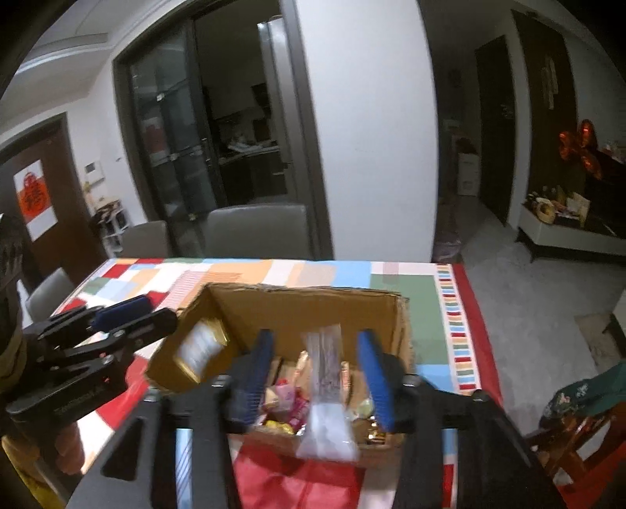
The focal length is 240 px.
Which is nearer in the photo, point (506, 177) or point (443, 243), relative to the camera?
point (443, 243)

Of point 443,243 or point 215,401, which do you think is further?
point 443,243

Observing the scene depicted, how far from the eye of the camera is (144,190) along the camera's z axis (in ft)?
5.13

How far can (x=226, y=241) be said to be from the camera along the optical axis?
702 millimetres

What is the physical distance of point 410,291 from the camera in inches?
17.26

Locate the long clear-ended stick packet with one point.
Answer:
(327, 392)

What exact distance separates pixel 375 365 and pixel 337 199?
4.103ft

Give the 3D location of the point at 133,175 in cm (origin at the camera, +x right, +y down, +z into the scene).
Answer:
(-149.2, -76.8, 142.9)

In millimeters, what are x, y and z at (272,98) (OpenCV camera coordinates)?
(-274, -1056, 1204)

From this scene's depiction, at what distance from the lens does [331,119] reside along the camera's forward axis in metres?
1.01

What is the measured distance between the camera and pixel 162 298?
0.54 metres

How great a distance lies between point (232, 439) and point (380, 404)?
0.28 meters

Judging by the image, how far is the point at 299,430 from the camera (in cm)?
24.0

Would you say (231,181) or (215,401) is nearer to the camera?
(215,401)

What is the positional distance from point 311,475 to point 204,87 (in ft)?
14.21

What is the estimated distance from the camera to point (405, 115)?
35.92 inches

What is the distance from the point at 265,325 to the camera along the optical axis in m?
0.30

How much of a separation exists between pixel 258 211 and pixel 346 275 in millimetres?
325
